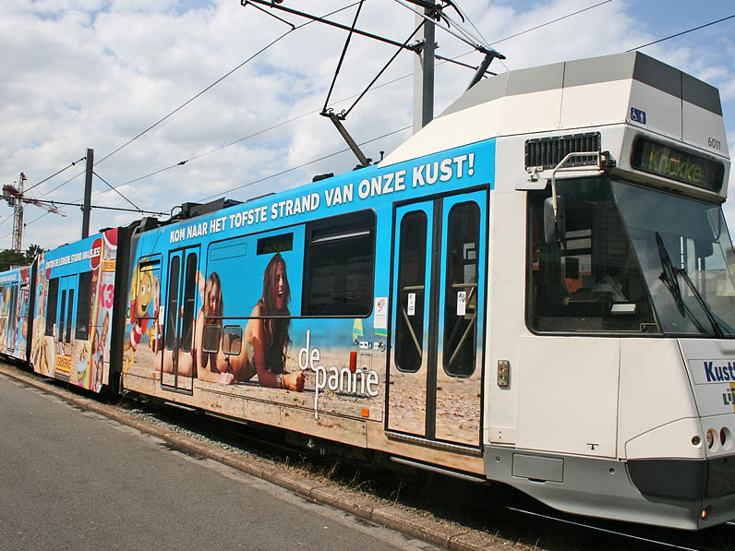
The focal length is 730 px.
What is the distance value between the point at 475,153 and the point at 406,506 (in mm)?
3190

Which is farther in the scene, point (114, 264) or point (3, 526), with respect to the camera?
point (114, 264)

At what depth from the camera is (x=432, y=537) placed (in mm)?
5652

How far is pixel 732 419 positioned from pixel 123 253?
10856 mm

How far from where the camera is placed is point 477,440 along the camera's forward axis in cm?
549

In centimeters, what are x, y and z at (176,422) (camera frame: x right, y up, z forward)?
(-306, -235, 1175)

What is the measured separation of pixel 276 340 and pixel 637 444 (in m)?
4.31

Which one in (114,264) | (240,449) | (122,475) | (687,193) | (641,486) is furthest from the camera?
(114,264)

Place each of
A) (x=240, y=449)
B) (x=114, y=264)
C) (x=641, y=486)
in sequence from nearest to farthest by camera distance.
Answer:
1. (x=641, y=486)
2. (x=240, y=449)
3. (x=114, y=264)

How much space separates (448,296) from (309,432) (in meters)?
2.41

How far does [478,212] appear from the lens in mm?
5731

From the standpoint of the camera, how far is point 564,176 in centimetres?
528

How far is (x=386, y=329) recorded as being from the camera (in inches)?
253

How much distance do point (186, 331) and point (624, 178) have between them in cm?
684

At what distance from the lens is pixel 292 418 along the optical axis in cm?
770

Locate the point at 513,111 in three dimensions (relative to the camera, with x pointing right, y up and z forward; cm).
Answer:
(115, 129, 573)

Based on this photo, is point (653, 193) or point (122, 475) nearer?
point (653, 193)

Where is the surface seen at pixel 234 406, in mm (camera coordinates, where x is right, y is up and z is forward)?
(-1599, -1583, 8842)

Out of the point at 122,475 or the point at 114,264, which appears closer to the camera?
the point at 122,475

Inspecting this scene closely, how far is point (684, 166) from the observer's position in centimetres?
570

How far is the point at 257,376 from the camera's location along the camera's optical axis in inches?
330

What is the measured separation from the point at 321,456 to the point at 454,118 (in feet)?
14.4

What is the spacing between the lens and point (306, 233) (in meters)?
7.85
